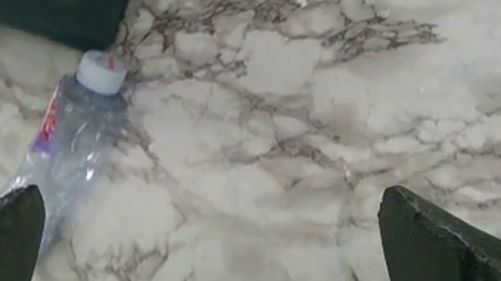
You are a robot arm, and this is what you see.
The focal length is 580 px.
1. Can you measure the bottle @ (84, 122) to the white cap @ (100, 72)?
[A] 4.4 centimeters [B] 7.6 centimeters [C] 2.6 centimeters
A
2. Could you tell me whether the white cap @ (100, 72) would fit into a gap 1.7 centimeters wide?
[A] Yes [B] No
B
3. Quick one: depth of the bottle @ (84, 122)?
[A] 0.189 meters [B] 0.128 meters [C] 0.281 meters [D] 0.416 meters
D
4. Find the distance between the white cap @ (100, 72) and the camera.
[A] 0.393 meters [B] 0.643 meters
A
